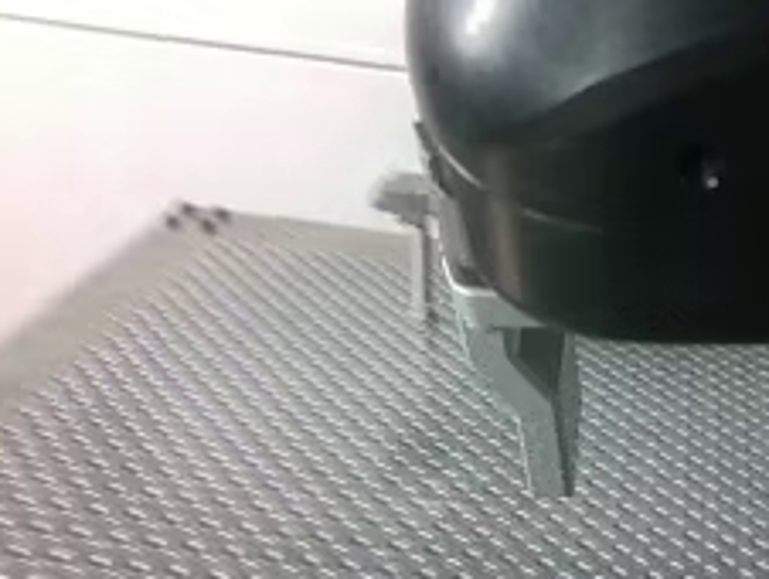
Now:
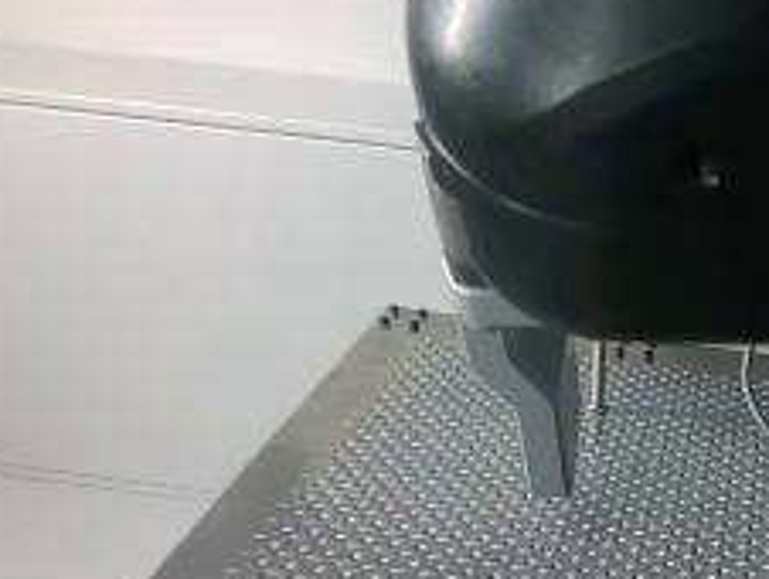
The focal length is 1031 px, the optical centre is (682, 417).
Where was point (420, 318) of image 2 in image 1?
[216, 218]
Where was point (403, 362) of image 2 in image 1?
[188, 268]
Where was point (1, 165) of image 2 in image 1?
out of view
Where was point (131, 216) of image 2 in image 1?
out of view
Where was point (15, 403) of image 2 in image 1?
out of view
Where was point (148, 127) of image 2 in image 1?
out of view
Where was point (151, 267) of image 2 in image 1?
out of view
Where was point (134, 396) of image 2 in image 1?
out of view
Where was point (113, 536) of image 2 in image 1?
out of view
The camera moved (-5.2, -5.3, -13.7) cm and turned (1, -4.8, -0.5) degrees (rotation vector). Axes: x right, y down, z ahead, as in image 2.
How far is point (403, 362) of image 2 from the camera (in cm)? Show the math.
Match in image 1: (188, 268)
Lens distortion: small
With the camera's turn undone = (188, 268) rotated by (-1, 4.8, 0.5) degrees = (293, 287)
Disparity in x = 293 - 403 = -110 px
Pixels from centre = 293 - 682 = -389 px
Depth = (focal length * move right - pixels from centre * move ahead) / disparity = (1031 * (-5.2) - (-389) * (-13.7)) / (-110) = (-5361.2 - 5329.3) / (-110) = -10690.5 / (-110) = 97.2 cm
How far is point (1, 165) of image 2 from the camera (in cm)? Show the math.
Match in image 1: out of view, so can't triangulate
Depth ≈ 157.2 cm
